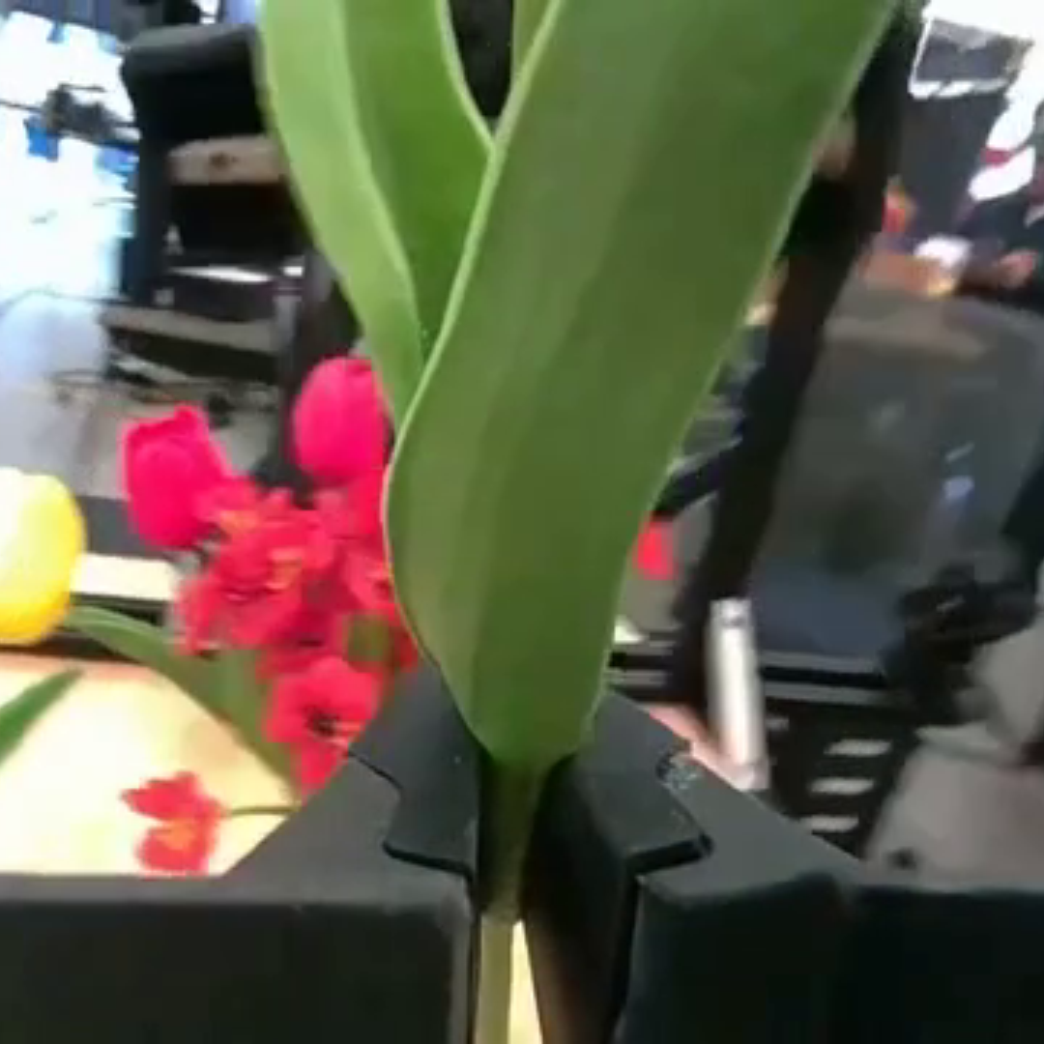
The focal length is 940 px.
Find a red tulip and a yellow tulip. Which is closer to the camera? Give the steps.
Red tulip: pixel (178, 468), depth ≈ 31.5 cm
Yellow tulip: pixel (10, 540), depth ≈ 24.9 cm
Comparison: 24.9 < 31.5
Closer: yellow tulip
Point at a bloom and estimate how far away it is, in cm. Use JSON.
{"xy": [172, 798], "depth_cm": 25.9}
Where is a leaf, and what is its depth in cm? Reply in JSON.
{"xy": [598, 363], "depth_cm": 6.5}
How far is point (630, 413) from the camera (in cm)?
6.6
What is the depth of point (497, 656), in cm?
7.7
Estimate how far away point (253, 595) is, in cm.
30.1
